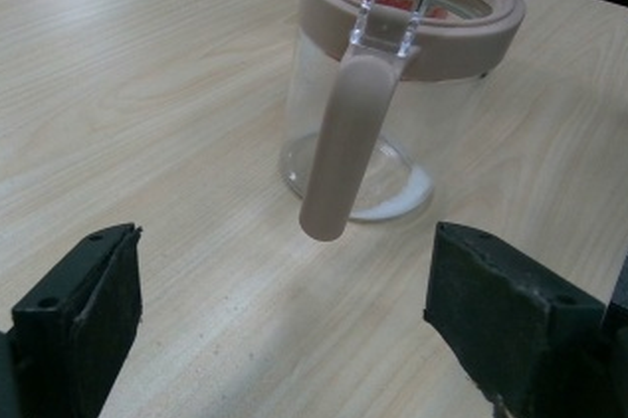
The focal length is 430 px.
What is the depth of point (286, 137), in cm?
20.7
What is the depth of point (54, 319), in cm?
6.4
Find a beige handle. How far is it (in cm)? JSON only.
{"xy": [373, 68], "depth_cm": 12.3}
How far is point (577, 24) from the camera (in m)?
0.378
